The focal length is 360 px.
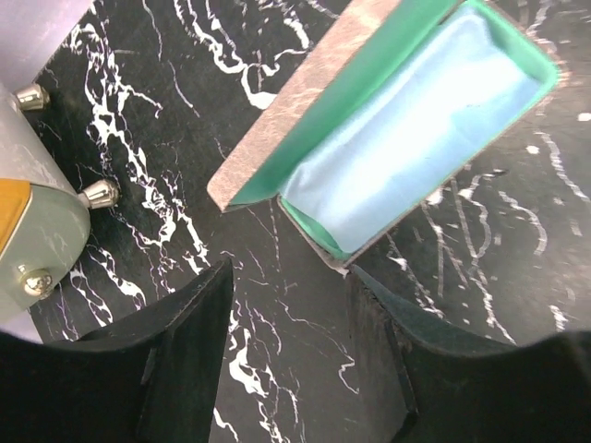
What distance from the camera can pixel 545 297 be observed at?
202 mm

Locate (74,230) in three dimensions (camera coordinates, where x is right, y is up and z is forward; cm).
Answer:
(-17.9, -0.5, 30.0)

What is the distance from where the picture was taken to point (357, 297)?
11.5cm

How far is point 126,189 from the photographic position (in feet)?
1.081

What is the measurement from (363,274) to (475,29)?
0.467ft

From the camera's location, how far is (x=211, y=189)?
0.187 m

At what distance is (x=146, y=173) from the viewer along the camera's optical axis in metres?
0.317

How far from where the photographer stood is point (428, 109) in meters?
0.206

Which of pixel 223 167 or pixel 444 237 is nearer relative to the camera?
pixel 223 167

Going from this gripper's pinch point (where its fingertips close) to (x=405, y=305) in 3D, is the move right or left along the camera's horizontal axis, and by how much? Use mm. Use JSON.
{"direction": "right", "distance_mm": 33}

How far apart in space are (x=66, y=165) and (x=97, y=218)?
0.065 metres

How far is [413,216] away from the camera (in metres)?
0.227

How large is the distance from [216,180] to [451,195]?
13.7cm

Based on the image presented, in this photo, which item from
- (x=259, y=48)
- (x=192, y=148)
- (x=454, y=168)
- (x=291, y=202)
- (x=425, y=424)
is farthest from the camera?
(x=192, y=148)

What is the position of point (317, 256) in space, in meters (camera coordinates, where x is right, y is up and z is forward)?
(0.020, -0.023, 0.259)

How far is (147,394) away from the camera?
0.211 ft

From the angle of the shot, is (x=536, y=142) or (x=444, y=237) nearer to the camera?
(x=536, y=142)

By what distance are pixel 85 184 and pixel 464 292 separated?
0.345 meters

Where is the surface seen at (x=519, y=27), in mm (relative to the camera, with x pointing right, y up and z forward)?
(122, 104, 190)

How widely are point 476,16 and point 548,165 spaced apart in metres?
0.087

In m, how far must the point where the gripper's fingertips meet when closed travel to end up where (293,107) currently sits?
0.071

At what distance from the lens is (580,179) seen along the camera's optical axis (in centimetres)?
18.8

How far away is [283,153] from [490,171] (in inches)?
4.73

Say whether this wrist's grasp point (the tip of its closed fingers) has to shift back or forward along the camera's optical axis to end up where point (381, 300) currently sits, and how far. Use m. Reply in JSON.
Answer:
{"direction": "back", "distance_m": 0.049}

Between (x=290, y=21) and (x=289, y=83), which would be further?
(x=290, y=21)

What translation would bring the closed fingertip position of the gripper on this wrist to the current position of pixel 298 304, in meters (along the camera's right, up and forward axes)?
(0.009, -0.041, 0.121)

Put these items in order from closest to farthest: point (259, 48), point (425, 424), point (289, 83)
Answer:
point (425, 424)
point (289, 83)
point (259, 48)
